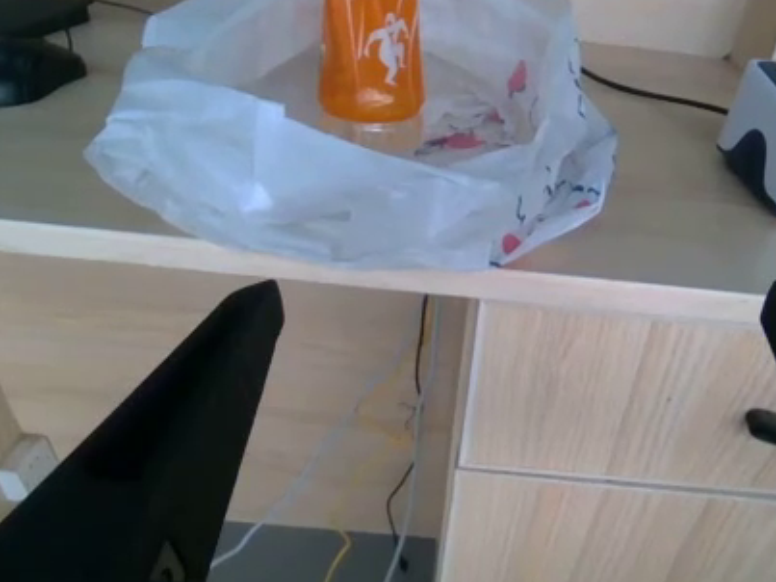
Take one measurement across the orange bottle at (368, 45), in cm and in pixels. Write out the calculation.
True size: about 5.5 cm
Opposite edges: (324, 45), (418, 45)
Apparent size = 418 - 324 = 94 px
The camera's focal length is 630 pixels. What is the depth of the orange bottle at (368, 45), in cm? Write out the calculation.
Distance from the camera = focal length * true size / apparent size = 630 * 5.5 / 94 = 36.9 cm
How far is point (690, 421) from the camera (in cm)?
35.2
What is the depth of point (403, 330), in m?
0.89
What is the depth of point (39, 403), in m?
1.03
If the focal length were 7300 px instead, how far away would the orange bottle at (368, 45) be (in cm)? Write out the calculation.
Distance from the camera = focal length * true size / apparent size = 7300 * 5.5 / 94 = 427.1 cm
